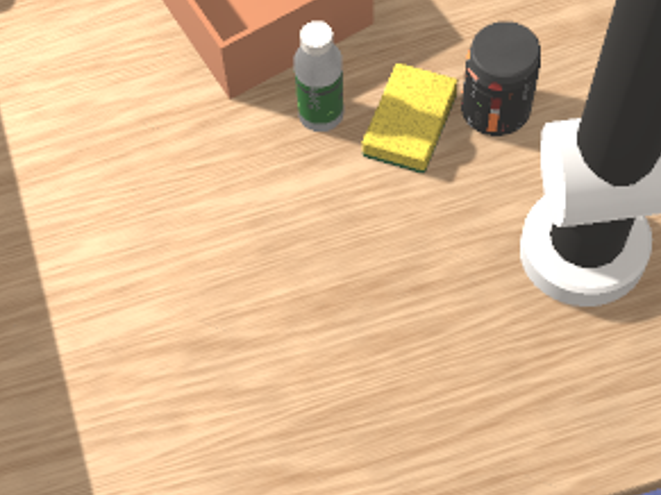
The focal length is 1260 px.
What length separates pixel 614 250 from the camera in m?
1.170

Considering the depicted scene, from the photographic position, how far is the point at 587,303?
120.0 centimetres

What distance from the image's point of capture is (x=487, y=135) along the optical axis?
1.294 meters

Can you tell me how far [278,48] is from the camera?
1.309m

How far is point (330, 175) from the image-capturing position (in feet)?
4.219

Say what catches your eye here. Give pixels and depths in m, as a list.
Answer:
- jar (500,78): 1.212 m
- sponge (410,119): 1.281 m
- bottle (319,78): 1.228 m

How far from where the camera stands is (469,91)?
1258mm

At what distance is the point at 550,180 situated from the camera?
1.106m

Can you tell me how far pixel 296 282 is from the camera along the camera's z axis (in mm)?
1232
